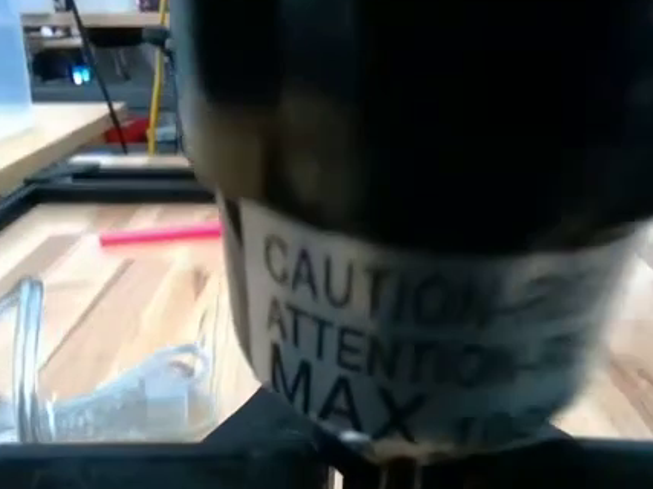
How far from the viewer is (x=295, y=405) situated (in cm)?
6.2

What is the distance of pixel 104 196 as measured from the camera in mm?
512

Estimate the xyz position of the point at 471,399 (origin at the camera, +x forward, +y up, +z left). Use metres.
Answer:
(0.053, -0.017, -0.016)

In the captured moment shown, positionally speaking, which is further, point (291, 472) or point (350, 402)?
point (350, 402)

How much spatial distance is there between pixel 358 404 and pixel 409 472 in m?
0.012

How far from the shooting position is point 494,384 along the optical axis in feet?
0.172

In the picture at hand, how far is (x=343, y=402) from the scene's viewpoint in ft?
0.186

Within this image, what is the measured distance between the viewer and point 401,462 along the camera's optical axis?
59 mm

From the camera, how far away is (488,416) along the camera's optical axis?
0.054 meters

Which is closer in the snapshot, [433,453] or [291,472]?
[291,472]

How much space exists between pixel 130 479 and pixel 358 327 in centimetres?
2.6

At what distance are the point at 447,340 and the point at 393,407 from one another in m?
0.011

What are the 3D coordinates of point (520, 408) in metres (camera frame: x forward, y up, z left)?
(0.055, -0.018, -0.022)

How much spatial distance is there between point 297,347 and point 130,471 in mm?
26

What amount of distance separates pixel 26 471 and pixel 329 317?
0.099 feet

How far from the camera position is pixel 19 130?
2.054 ft

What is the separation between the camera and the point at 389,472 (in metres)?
0.060

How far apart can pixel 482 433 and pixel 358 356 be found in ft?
0.063

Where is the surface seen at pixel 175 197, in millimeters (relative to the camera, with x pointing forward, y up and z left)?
(515, 48, 158)

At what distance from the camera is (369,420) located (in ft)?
0.185
